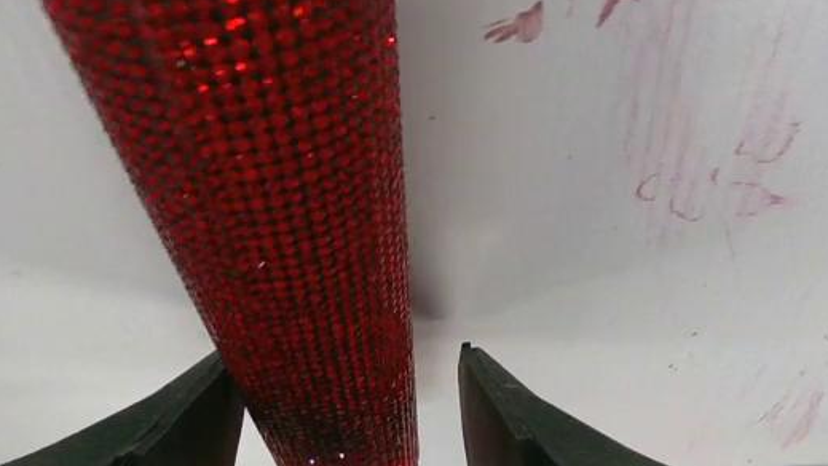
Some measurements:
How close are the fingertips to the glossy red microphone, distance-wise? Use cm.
About 9.8cm straight-line.
